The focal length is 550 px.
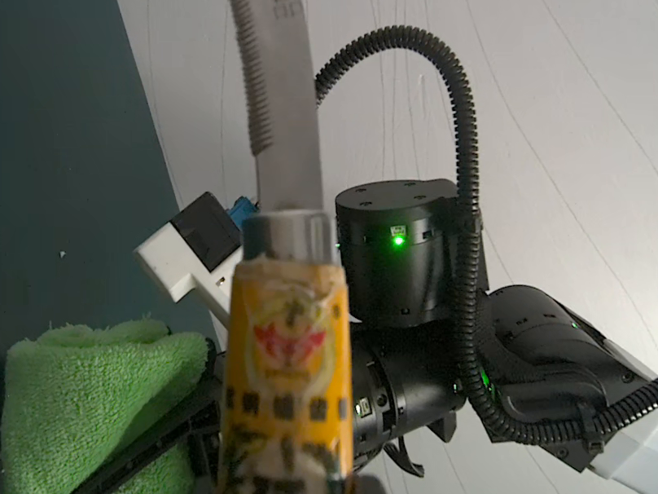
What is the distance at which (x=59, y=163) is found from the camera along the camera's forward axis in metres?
0.362

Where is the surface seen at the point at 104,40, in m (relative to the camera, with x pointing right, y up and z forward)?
(-0.222, 0.190, 0.508)

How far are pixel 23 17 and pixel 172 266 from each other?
236 mm

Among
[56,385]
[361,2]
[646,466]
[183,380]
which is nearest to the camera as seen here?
[56,385]

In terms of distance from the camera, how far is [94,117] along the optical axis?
438 millimetres

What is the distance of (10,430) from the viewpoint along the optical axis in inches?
8.72

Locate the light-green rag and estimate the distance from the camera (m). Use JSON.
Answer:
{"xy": [81, 426], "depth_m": 0.222}

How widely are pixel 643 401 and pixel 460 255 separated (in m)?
0.114

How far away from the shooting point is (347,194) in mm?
294

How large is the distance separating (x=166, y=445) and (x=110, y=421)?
0.025 m

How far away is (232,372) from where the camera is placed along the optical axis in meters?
0.074

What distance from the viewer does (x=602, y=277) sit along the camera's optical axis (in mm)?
674

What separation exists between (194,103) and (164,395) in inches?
17.86

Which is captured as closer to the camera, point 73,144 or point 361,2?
point 73,144

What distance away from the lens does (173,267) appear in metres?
0.259

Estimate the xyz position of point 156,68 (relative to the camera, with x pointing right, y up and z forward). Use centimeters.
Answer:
(-20.5, 19.8, 61.8)

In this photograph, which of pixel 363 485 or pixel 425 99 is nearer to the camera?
pixel 363 485

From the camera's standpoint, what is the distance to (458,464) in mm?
700
